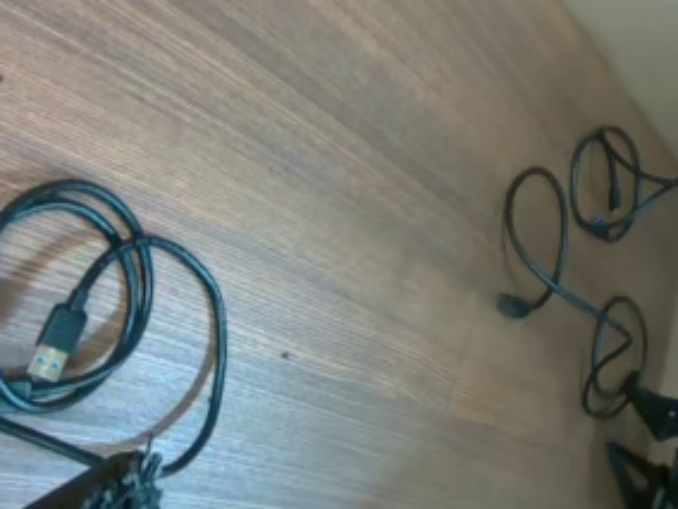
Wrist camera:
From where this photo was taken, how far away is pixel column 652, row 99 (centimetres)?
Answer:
79.8
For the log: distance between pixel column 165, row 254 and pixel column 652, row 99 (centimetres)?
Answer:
59.8
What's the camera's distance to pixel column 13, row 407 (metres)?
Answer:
0.357
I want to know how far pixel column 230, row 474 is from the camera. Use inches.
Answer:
18.1
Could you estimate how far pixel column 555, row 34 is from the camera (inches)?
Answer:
27.0
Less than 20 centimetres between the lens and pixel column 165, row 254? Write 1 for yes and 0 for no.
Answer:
0
